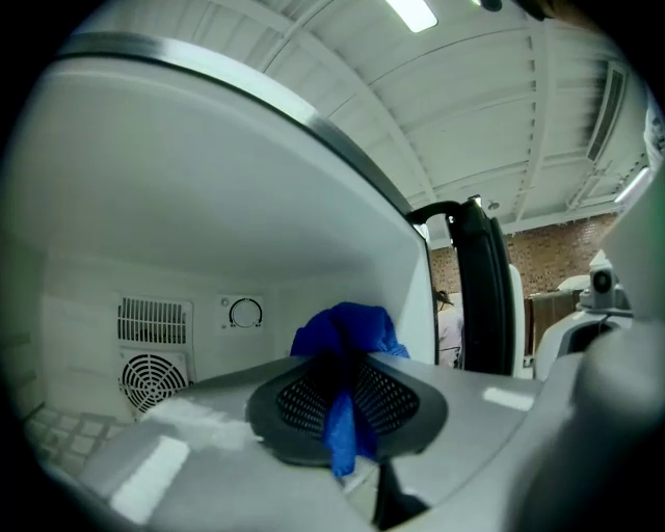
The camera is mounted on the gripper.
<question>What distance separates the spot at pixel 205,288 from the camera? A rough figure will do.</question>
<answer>6 inches</answer>
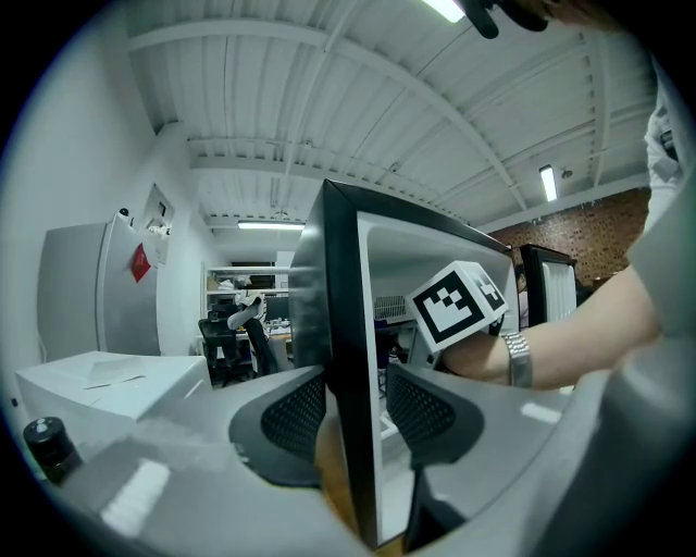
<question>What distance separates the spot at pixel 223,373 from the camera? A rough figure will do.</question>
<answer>73 inches</answer>
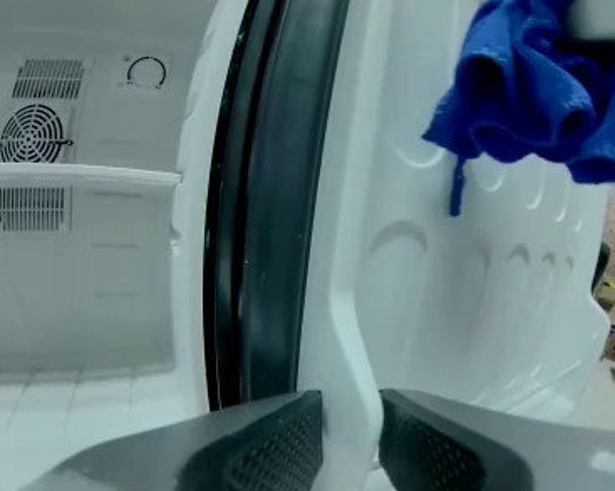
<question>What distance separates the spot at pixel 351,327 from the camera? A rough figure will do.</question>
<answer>4 inches</answer>
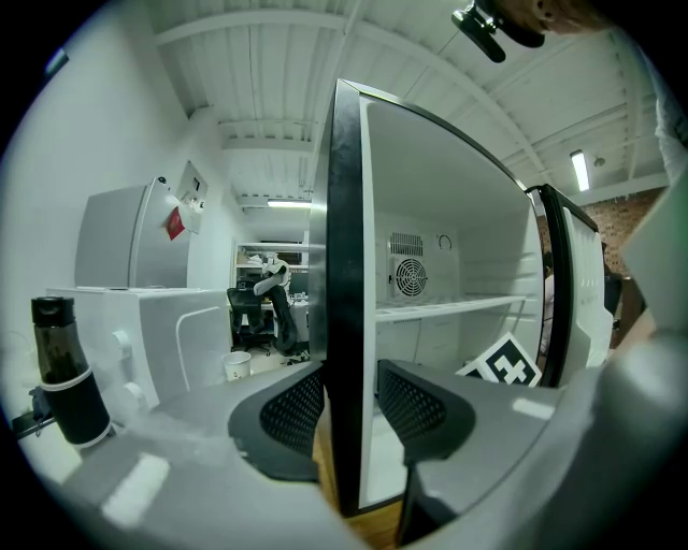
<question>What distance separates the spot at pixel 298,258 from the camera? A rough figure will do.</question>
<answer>139 inches</answer>
